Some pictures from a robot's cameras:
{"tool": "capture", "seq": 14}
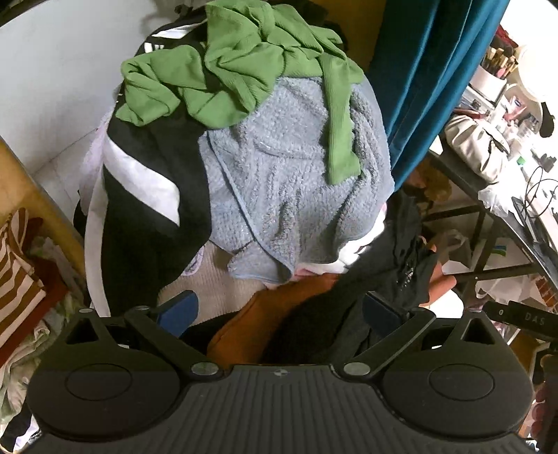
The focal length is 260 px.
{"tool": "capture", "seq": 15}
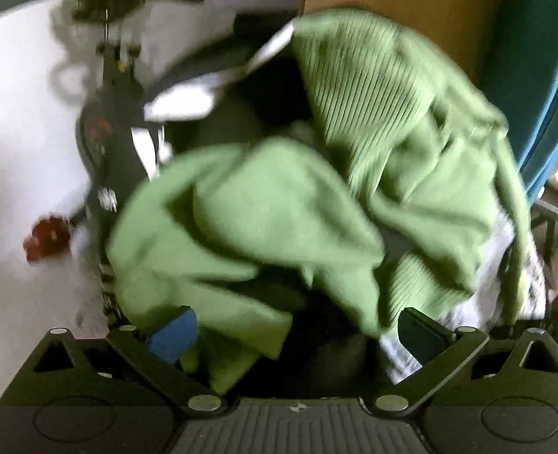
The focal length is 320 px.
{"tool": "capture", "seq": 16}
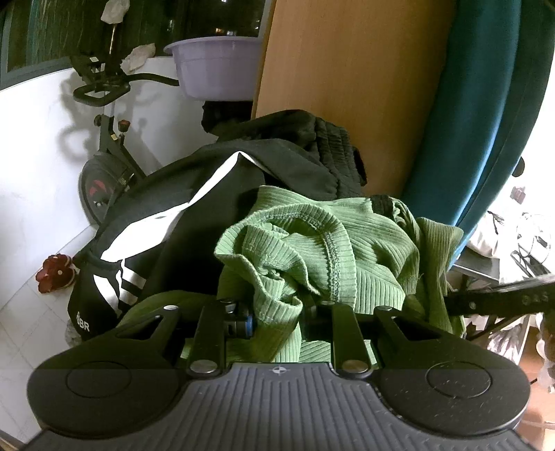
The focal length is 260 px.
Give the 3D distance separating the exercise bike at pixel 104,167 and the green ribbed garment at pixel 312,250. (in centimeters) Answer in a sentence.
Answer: The distance is about 109.4 centimetres.
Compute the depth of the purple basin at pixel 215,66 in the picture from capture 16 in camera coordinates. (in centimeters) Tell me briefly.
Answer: 53.9 centimetres, roughly.
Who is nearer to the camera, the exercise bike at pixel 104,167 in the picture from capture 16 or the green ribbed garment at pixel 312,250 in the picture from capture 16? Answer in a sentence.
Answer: I'd say the green ribbed garment.
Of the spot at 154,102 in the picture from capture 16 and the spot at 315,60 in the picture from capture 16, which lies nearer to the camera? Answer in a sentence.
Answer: The spot at 315,60 in the picture from capture 16 is the nearer one.
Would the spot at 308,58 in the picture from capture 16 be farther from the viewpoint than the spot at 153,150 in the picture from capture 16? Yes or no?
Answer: no
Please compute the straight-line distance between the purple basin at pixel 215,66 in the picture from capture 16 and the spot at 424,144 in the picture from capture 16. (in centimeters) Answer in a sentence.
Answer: They're about 52.3 centimetres apart.
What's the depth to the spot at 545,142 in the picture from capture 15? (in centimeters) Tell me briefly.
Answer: 26.5 centimetres or so.
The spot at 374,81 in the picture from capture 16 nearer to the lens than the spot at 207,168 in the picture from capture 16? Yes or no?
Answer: no
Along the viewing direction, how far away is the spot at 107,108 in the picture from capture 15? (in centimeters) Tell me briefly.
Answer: Roughly 96.7 centimetres from the viewpoint.
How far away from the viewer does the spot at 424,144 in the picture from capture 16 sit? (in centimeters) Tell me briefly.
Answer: Approximately 28.8 centimetres.
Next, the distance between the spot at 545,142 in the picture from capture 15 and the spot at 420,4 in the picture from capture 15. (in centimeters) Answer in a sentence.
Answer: They're about 22.4 centimetres apart.
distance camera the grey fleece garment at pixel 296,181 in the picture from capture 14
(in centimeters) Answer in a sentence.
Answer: It's about 32.3 centimetres away.
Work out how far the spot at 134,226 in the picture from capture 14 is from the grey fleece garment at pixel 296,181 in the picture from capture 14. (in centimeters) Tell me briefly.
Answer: Straight line: 20.9 centimetres.
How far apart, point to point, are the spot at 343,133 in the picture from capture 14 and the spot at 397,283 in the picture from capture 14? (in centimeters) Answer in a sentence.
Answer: I get 27.1 centimetres.
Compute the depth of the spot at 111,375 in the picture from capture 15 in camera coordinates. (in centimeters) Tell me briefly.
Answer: Roughly 8.3 centimetres from the viewpoint.
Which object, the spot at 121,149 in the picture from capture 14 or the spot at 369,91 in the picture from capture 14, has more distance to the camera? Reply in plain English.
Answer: The spot at 369,91 in the picture from capture 14, I'd say.
